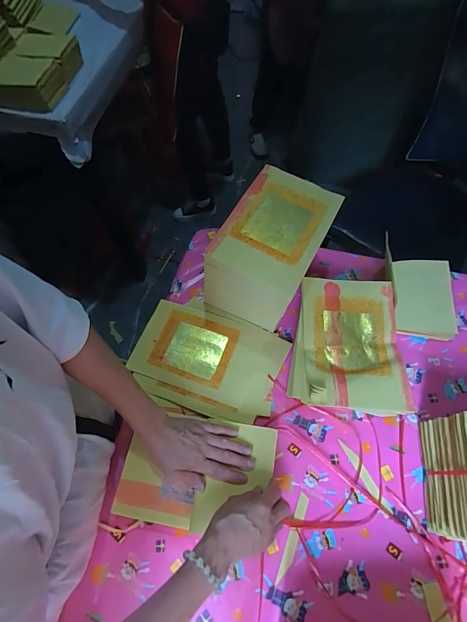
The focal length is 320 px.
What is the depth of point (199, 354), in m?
0.61
